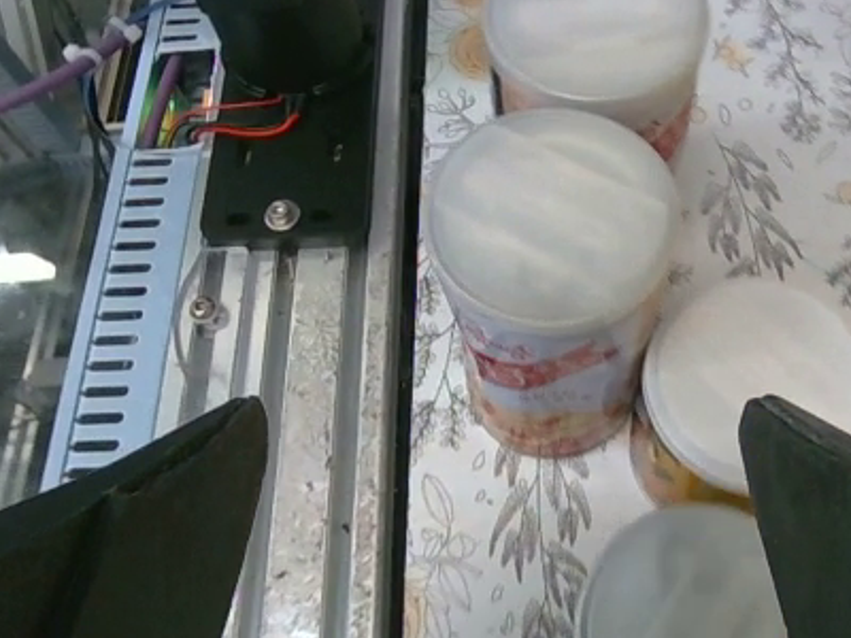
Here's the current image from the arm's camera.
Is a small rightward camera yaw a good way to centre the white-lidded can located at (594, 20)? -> yes
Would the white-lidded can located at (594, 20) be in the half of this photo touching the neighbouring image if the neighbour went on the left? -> no
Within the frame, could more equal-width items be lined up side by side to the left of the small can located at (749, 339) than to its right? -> yes
